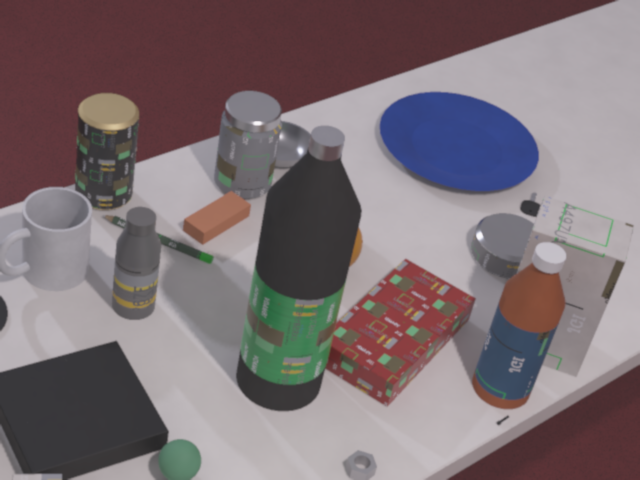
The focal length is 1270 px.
Between the plate at pixel (459, 141) and the bottle at pixel (136, 266), the more distant from the lens is the plate.
The range from the camera to the block at pixel (216, 217) is 1.45 m.
The actual distance between the block at pixel (216, 217) and the bottle at pixel (136, 266) is close to 0.19 m.
Looking through the camera, the surface at (269, 365) is about 1.23 m away.
Looking at the surface at (370, 386) and the surface at (146, 147), what sits nearer the lens is the surface at (370, 386).
Depth comparison of the surface at (523, 222) and the surface at (556, 54): the farther is the surface at (556, 54).
From where the picture was taken, the surface at (525, 170) is about 1.62 m away.
Along the camera's viewing axis, the surface at (576, 191) is 1.63 m out.
